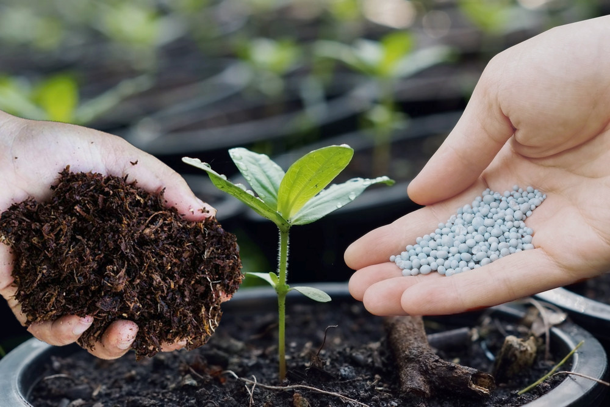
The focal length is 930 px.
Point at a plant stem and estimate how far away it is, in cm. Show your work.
Position in the image: (282, 299)
Edges: (281, 379), (282, 229)
Size in the image = sqrt((282 - 281)**2 + (379 - 229)**2) = 150 px
Real size ~ 6.1 cm
Depth = focal length * real size / size in the image = 930 * 6.1 / 150 = 37.8 cm
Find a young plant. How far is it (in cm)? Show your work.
Position in the image: (290, 205)
Edges: (281, 379), (296, 161)
Size in the image = sqrt((296 - 281)**2 + (379 - 161)**2) = 219 px
Real size ~ 8.8 cm
Depth = focal length * real size / size in the image = 930 * 8.8 / 219 = 37.4 cm
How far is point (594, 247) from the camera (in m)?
0.363
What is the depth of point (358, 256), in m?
0.407
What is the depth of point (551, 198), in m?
0.408
